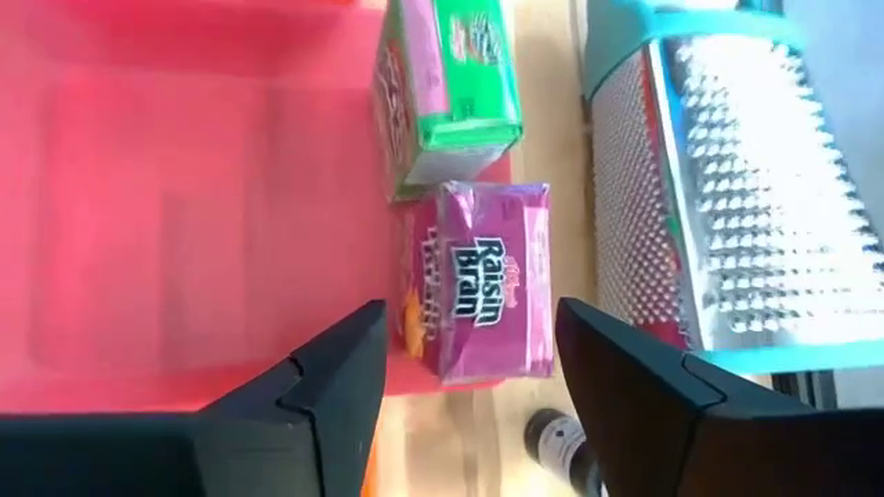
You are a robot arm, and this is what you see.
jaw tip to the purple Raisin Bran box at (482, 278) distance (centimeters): 4.5
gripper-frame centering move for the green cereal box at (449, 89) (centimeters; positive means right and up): [-0.7, 5.2]
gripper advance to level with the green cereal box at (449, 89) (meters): 0.073
